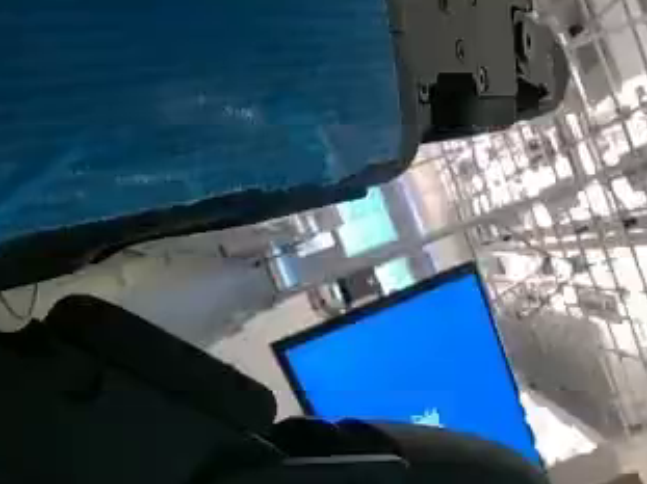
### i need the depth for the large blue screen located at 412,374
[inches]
approximately 53.1 inches

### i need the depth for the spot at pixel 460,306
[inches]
approximately 52.8 inches

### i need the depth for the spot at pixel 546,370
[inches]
approximately 230.3 inches

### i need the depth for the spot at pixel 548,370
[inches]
approximately 229.8 inches

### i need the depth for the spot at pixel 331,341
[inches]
approximately 52.6 inches

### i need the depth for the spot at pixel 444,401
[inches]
approximately 53.5 inches

